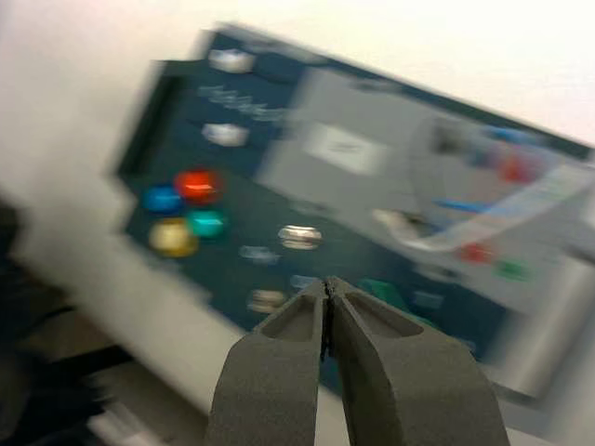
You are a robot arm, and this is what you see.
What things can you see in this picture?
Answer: gripper fingers, dark board, colored round knobs, silvery pieces, pale strap
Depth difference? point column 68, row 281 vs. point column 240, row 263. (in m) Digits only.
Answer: 0.179
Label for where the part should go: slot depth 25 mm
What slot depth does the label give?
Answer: 25 mm
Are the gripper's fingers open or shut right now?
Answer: closed
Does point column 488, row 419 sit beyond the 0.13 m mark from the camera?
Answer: No.
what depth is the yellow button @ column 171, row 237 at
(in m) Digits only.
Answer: 0.327
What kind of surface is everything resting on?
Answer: Everything seems to rest on a plain, pale whitish surface.
